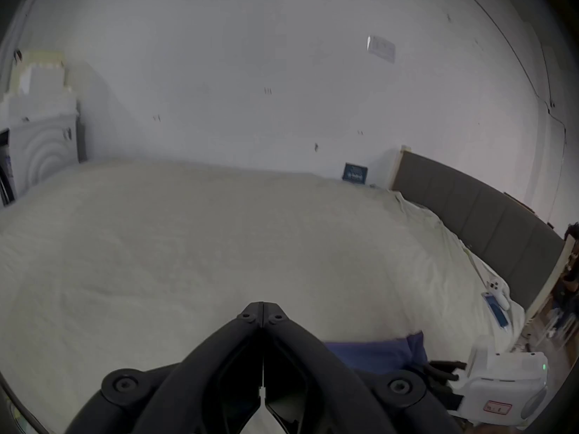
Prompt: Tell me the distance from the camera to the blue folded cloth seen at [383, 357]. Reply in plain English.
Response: 203 millimeters, roughly.

